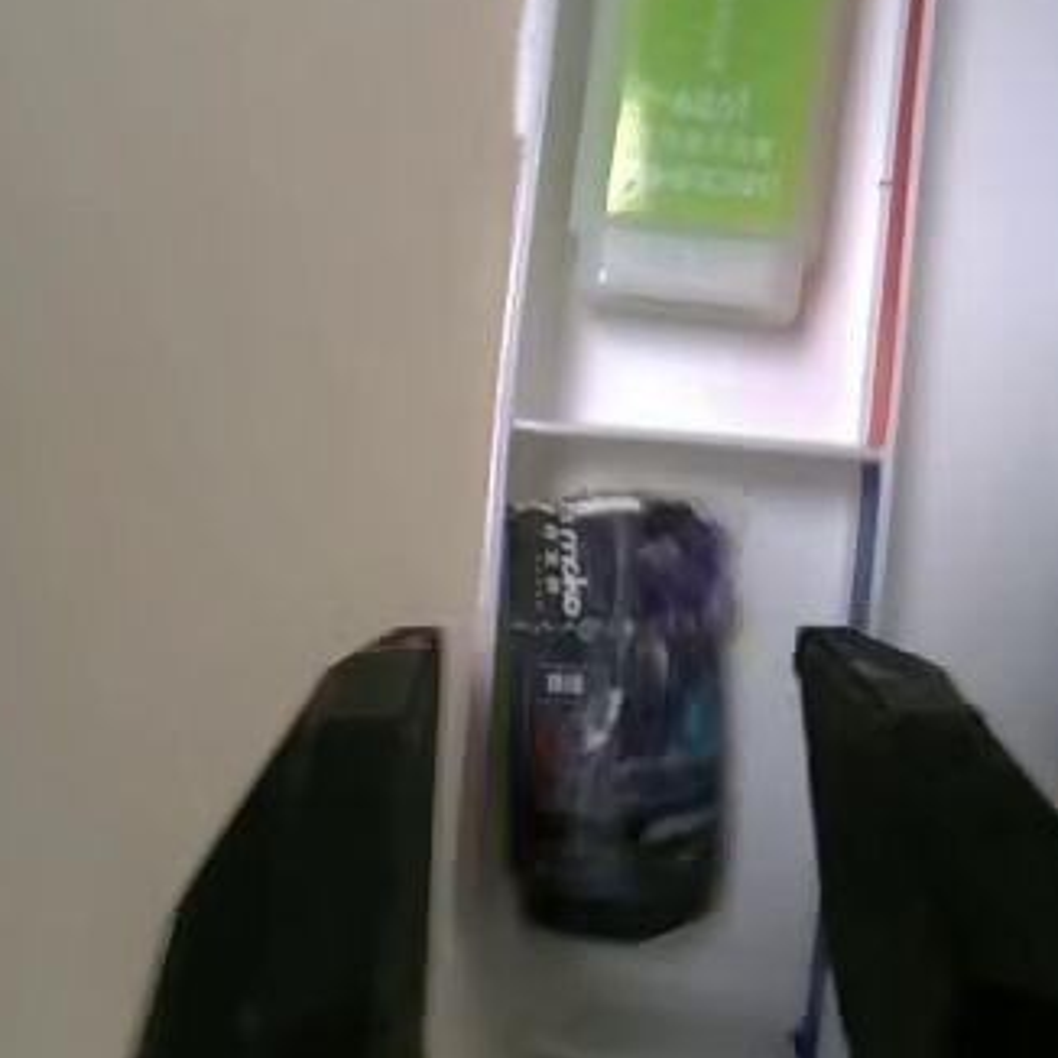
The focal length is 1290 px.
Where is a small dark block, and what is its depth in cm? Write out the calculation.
Location: (615, 718)
Edges: (618, 494), (618, 939)
Apparent size = 939 - 494 = 445 px
Physical size ≈ 4.4 cm
Depth = focal length × physical size / apparent size = 1290 × 4.4 / 445 = 12.8 cm
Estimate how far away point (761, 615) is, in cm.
13.5
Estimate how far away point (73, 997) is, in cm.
14.4
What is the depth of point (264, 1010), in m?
0.08
